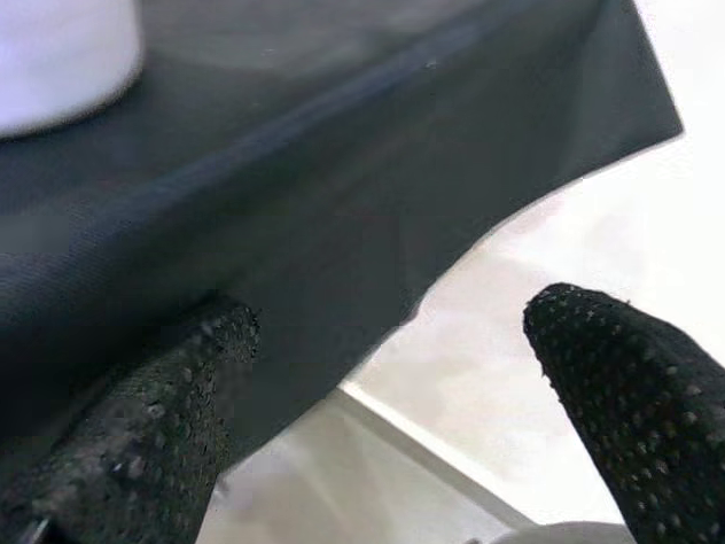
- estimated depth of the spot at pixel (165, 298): 3 inches
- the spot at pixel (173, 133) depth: 4 inches
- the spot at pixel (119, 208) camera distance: 3 inches
